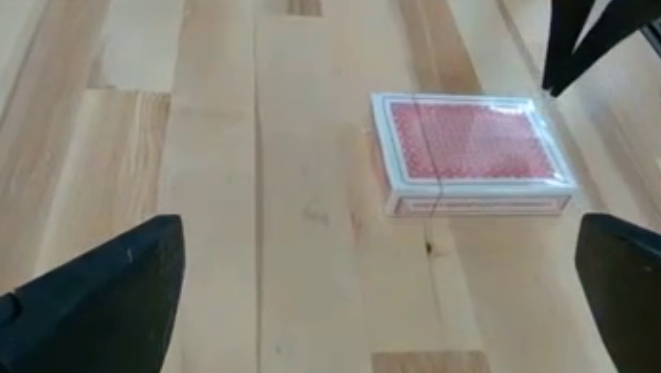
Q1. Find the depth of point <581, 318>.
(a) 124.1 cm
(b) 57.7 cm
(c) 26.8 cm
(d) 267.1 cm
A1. (c)

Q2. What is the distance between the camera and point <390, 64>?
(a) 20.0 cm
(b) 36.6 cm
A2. (b)

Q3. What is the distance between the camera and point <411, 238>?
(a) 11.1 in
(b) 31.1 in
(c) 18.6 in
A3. (a)

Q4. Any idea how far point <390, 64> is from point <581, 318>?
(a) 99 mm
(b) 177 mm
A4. (b)

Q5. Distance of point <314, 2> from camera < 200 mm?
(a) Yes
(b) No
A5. (b)

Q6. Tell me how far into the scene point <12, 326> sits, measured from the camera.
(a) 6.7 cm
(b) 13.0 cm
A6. (a)

